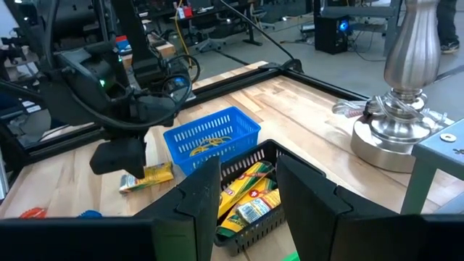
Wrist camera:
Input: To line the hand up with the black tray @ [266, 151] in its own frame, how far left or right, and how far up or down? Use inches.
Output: 1.8 in right, 4.2 in down.
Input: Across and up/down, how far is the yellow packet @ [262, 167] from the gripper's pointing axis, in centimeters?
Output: 3.4 cm right, 11.4 cm down.
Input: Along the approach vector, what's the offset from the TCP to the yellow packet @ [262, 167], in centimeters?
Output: 20.0 cm.
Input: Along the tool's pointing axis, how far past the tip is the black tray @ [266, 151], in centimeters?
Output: 23.5 cm.
